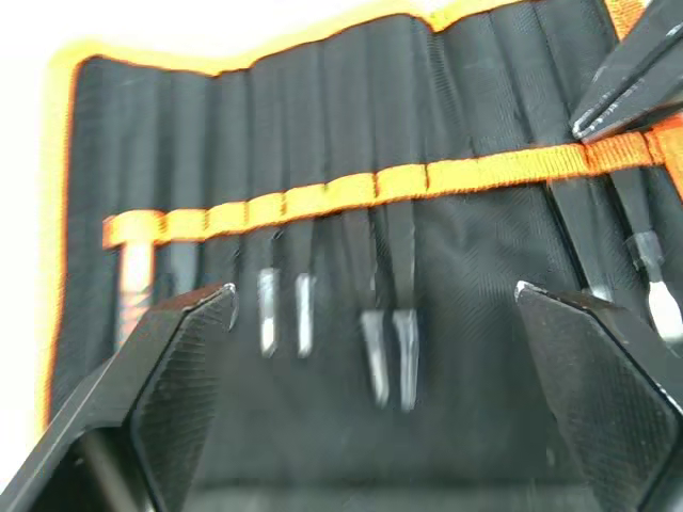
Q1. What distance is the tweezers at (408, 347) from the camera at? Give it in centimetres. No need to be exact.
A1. Its depth is about 13 cm.

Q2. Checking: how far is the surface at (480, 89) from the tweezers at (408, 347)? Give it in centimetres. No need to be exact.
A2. roughly 9 cm

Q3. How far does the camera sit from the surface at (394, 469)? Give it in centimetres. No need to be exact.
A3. Roughly 12 cm.

